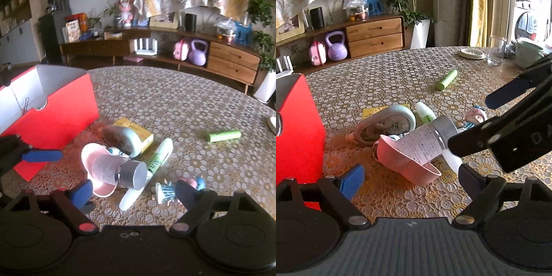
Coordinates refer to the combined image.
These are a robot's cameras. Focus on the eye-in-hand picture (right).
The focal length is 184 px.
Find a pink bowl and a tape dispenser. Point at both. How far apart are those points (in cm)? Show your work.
Pink bowl: at (411, 163), depth ≈ 17.1 cm
Tape dispenser: at (389, 126), depth ≈ 23.8 cm
Difference across the image ≈ 4.4 cm
Depth difference = 23.8 - 17.1 = 6.7 cm
Straight-line distance = √(difference across the image² + depth difference²) = √(4.4² + 6.7²) = 8.0 cm
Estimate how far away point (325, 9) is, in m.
1.401
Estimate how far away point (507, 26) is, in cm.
142.0
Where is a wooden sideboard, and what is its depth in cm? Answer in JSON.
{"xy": [374, 35], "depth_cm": 146.1}
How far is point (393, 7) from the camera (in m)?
1.571
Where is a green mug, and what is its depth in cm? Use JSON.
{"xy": [528, 51], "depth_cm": 40.9}
